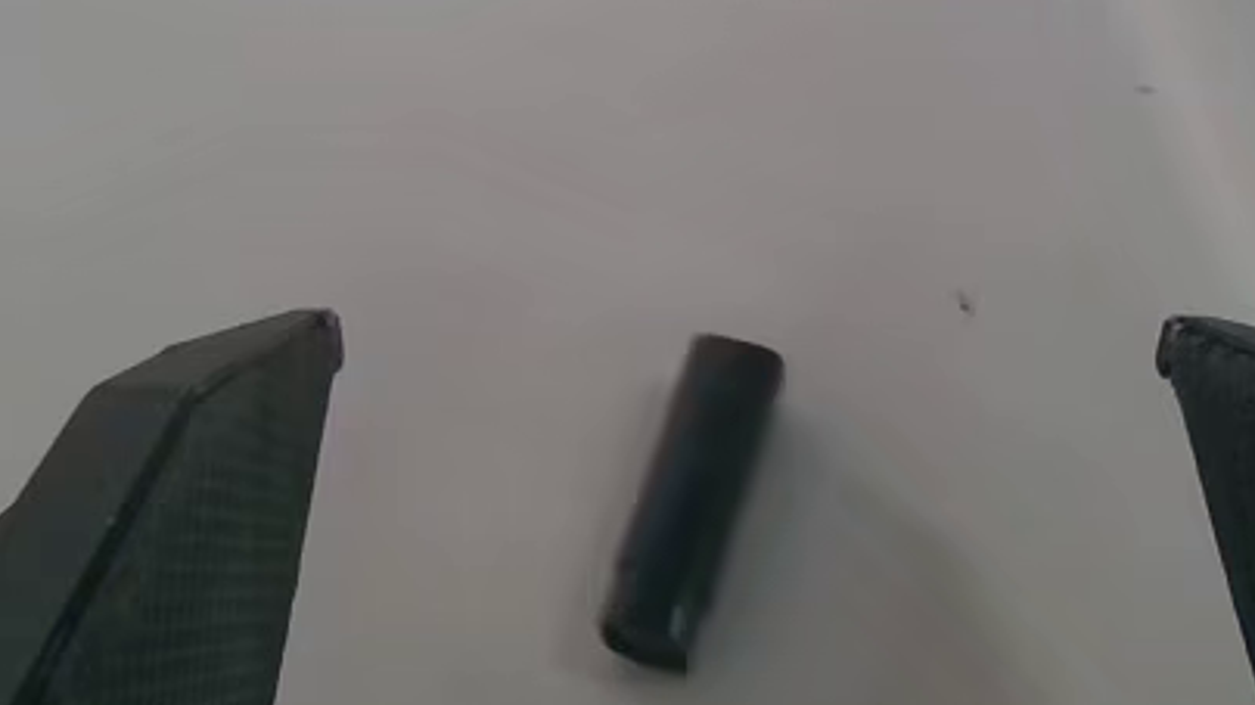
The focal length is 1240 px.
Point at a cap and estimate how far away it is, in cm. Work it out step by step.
Location: (691, 495)
Edge pixels: (635, 664), (742, 343)
Size in the image = sqrt((742 - 635)^2 + (664 - 343)^2) = 338 px
Actual size: about 3.3 cm
Depth = focal length * actual size / size in the image = 1240 * 3.3 / 338 = 12.1 cm
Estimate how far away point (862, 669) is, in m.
0.11
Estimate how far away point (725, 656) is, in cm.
11.4
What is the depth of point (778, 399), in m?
0.13
